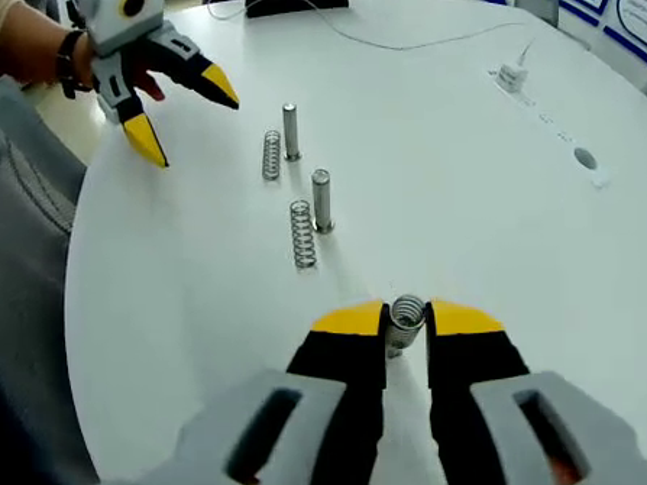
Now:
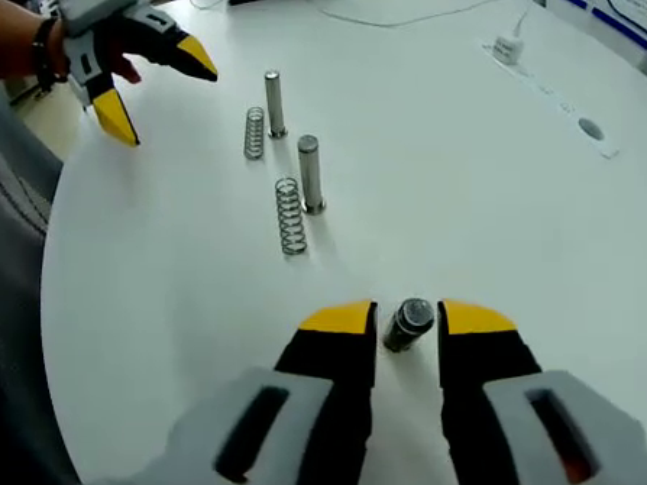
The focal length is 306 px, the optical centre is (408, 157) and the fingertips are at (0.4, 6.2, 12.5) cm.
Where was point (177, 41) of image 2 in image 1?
[201, 69]
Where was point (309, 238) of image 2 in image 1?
[318, 255]
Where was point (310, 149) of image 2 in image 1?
[322, 182]
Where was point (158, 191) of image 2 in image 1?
[182, 206]
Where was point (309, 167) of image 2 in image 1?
[320, 195]
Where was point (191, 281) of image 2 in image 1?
[212, 289]
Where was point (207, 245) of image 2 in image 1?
[228, 257]
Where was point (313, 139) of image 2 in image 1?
[325, 173]
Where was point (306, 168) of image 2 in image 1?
[318, 196]
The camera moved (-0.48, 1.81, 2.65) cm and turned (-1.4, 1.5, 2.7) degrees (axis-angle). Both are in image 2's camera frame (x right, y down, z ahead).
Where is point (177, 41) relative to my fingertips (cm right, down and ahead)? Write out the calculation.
Same point in image 1: (201, 69)
Lens distortion: too large to triangulate
Depth by eye ≈ 17.8 cm
Right of the camera ≈ -18.3 cm
Down from the camera ≈ -9.3 cm
Offset = (right, down, depth) - fingertips = (-18.3, -9.3, 17.8) - (0.4, 6.2, 12.5) = (-18.7, -15.5, 5.3) cm
Would closing now pinch that exact spot? no
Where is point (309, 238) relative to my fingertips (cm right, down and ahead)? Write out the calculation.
Same point in image 1: (318, 255)
Lens distortion: too large to triangulate
Depth by eye ≈ 17.9 cm
Right of the camera ≈ -6.2 cm
Down from the camera ≈ 5.0 cm
Offset = (right, down, depth) - fingertips = (-6.2, 5.0, 17.9) - (0.4, 6.2, 12.5) = (-6.6, -1.2, 5.4) cm
Would closing now pinch that exact spot? no
